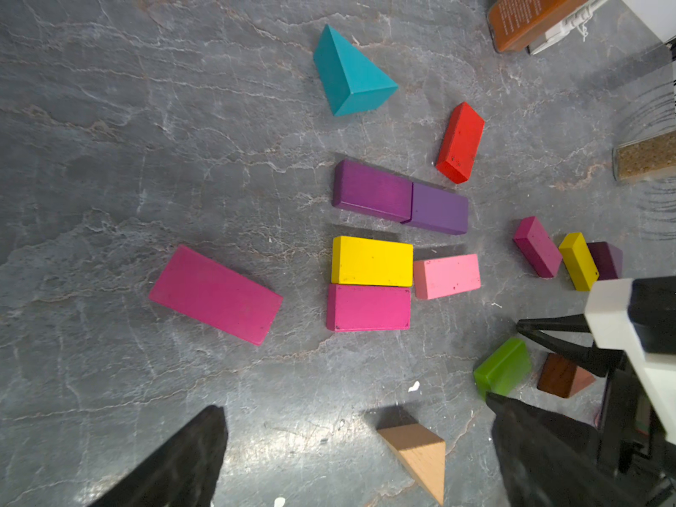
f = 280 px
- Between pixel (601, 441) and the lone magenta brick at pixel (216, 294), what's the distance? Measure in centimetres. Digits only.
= 24.5
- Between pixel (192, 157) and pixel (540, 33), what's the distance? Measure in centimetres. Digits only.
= 33.7
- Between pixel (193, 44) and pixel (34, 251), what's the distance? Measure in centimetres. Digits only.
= 13.0
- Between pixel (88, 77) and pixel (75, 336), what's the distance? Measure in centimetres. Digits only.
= 12.1
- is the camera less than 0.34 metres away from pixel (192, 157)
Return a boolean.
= True
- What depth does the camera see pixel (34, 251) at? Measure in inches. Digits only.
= 5.5
